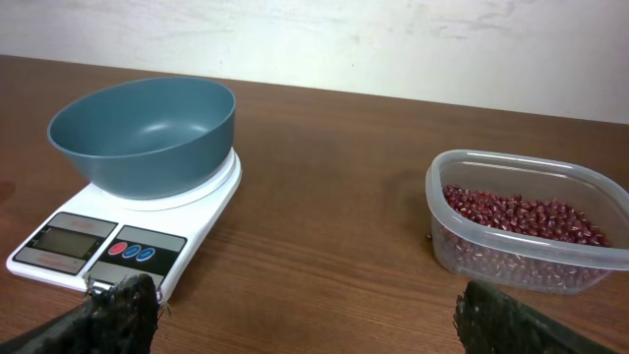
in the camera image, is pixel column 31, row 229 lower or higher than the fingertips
higher

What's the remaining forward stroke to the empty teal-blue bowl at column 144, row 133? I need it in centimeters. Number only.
29.4

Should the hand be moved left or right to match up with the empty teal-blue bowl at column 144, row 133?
left

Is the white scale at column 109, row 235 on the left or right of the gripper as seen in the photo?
left

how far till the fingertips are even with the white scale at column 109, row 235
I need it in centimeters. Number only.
16.9

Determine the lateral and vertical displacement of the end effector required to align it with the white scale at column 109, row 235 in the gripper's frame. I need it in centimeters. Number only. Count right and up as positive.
[-18.7, -9.9]

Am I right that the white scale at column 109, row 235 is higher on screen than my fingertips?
yes

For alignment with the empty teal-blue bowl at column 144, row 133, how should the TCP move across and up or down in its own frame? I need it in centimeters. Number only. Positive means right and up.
[-20.2, -4.0]

